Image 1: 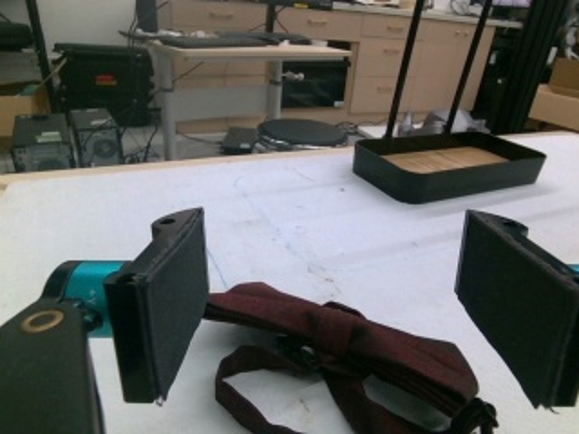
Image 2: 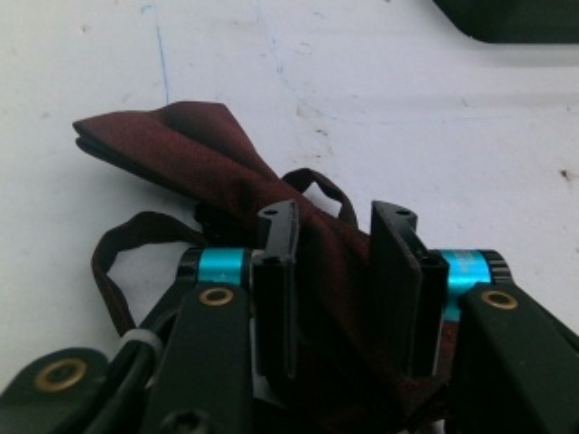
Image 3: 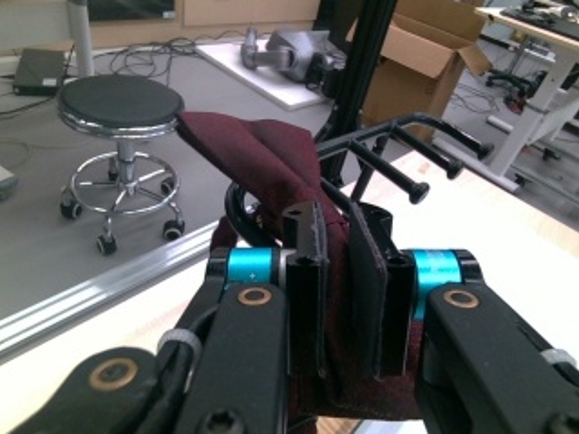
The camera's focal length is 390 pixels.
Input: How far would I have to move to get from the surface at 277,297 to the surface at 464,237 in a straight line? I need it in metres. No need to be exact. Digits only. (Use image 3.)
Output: 0.5
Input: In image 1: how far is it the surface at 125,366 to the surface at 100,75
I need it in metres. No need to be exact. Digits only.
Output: 2.7
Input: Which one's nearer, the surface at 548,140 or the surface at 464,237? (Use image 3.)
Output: surface at 464,237
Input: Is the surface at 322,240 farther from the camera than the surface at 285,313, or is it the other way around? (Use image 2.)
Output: surface at 322,240
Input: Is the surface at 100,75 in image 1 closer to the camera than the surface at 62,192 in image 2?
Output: Nope
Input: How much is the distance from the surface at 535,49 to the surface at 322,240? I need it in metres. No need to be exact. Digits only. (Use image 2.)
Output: 0.2
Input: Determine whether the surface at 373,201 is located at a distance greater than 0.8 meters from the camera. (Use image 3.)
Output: Nope
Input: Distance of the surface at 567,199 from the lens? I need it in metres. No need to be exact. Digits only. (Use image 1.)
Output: 0.4
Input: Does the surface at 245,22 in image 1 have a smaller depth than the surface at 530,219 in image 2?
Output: Nope
